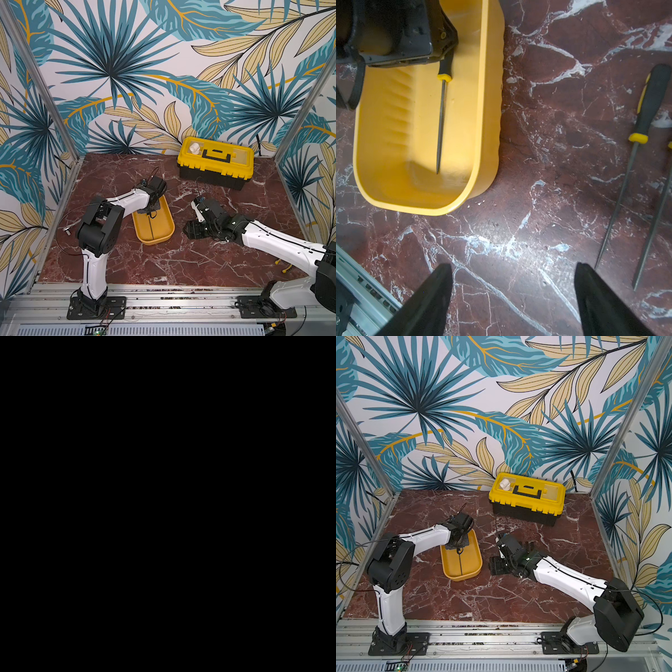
Relative to where the gripper currently aims, the storage box @ column 491, row 95 lies 21 mm left and 64 mm up.
The storage box @ column 491, row 95 sits 173 mm from the camera.
